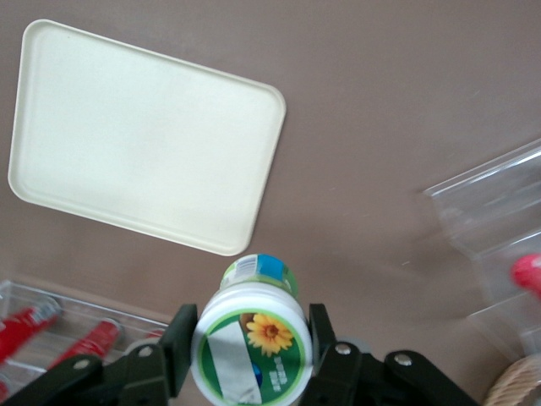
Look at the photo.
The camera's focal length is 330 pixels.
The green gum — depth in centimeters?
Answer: Its depth is about 13.8 centimetres.
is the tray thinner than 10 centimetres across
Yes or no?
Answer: No.
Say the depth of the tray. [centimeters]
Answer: Approximately 49.0 centimetres.
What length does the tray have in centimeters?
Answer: Approximately 38.7 centimetres.
